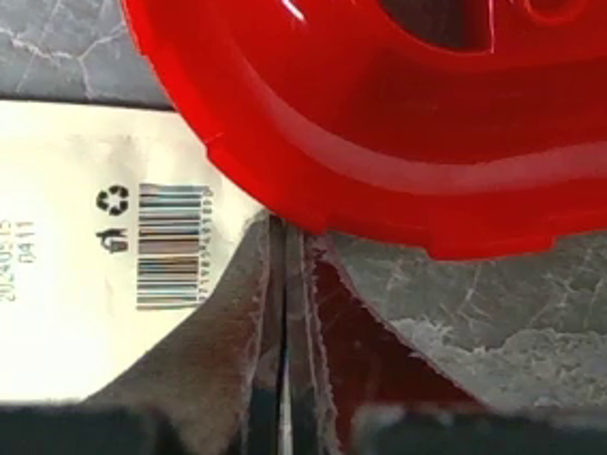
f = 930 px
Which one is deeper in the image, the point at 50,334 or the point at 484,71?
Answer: point at 50,334
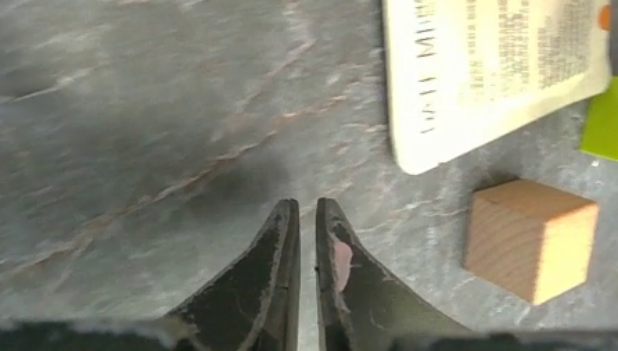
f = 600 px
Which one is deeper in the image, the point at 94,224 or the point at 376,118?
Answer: point at 376,118
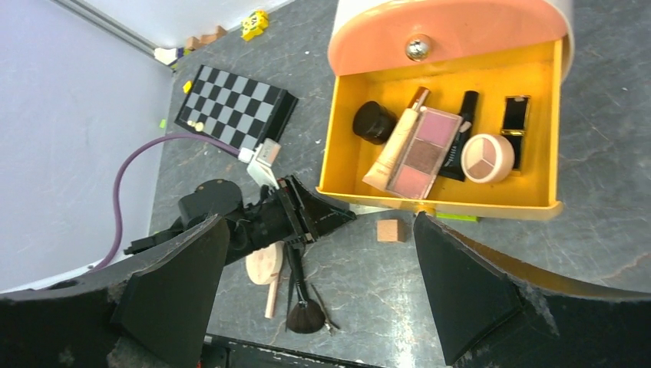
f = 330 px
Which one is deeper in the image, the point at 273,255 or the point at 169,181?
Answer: point at 169,181
